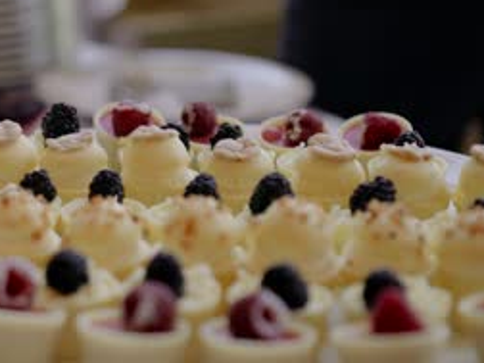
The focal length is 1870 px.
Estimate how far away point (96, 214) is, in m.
0.752
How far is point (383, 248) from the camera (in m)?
0.738
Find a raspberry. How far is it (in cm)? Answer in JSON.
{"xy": [258, 317], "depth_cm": 68.3}
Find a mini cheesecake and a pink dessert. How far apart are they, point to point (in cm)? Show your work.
Mini cheesecake: pixel (323, 171), depth ≈ 81.4 cm
Pink dessert: pixel (292, 129), depth ≈ 87.4 cm
Gap across the image ≈ 1.9 cm
Depth gap = 87.4 - 81.4 = 6.0 cm
Distance = √(gap across the image² + depth gap²) = √(1.9² + 6.0²) = 6.3 cm
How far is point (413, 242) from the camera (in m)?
0.742
